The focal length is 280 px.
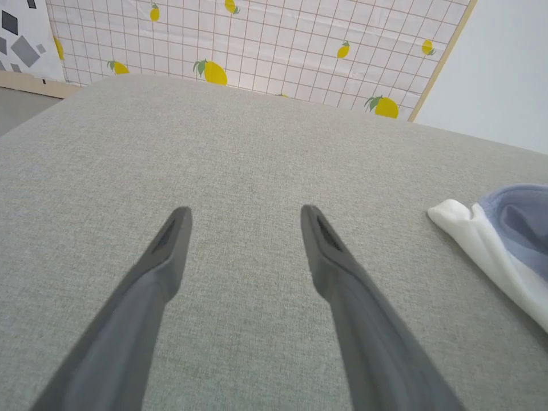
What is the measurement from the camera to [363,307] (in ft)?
0.231

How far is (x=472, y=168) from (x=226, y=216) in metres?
0.321

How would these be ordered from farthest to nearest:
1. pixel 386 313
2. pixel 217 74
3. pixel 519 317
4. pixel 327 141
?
pixel 217 74, pixel 327 141, pixel 519 317, pixel 386 313

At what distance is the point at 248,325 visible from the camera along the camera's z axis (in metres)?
0.175

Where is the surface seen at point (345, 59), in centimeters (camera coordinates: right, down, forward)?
(21.7, -44.9, 86.7)

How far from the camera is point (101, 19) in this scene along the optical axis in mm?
785

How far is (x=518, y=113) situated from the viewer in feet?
3.637

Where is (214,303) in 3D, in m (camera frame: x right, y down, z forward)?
(-0.038, 0.063, 0.178)

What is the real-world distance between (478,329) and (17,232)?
1.094 ft

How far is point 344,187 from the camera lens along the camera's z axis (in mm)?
280

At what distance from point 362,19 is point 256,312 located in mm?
897

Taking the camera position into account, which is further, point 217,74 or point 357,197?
point 217,74

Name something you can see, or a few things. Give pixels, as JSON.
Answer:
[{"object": "garment", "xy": [547, 223]}]

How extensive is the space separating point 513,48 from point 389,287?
46.68 inches

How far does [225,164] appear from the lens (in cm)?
27.1

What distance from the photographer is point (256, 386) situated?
15.7 cm

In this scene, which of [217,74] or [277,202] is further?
[217,74]

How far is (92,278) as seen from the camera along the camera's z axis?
170mm
